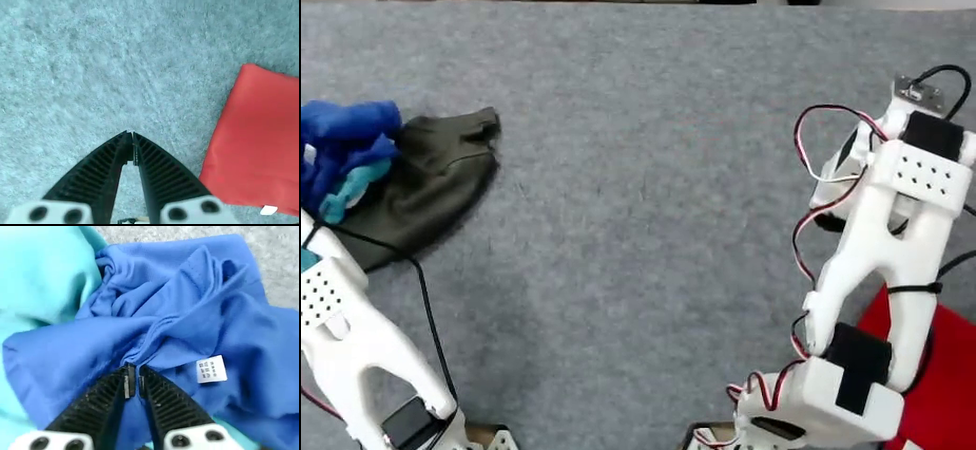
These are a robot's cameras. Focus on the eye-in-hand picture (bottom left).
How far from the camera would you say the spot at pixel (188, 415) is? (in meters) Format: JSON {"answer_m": 0.087}
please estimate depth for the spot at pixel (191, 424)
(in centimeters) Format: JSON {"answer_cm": 8.3}
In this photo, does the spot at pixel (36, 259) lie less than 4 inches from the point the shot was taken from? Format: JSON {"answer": false}
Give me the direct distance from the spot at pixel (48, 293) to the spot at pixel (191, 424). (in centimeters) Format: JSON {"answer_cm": 11.7}
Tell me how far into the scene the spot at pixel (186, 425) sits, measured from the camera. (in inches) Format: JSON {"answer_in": 3.2}
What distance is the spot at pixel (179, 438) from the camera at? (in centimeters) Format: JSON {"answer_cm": 7.4}
